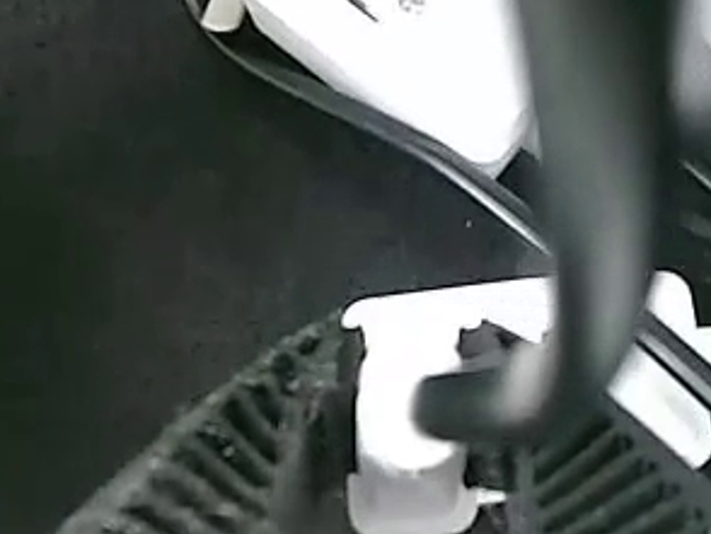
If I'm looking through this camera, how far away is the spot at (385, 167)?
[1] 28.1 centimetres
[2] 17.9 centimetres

2

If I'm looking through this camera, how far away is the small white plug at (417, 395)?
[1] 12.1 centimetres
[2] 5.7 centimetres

1

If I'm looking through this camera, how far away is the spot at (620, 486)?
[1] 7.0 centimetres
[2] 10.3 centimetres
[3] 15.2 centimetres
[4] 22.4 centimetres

2

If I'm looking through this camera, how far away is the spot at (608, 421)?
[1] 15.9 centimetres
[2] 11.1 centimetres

2

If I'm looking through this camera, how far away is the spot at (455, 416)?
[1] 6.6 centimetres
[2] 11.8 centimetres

2

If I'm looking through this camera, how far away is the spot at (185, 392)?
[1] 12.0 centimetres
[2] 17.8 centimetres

2

